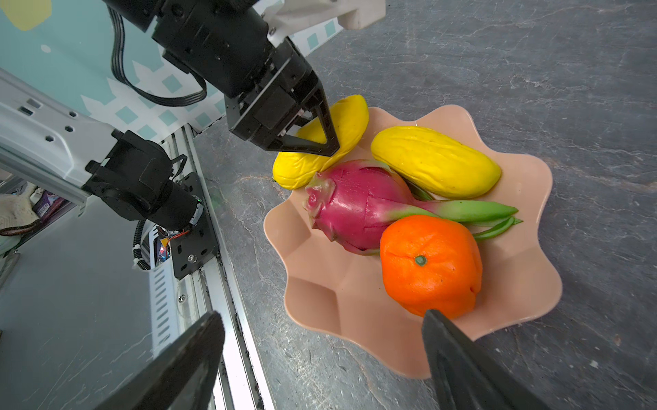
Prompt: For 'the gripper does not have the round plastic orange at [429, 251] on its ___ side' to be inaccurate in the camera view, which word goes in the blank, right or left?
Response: Right.

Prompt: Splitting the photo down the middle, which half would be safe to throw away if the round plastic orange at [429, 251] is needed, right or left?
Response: Left.

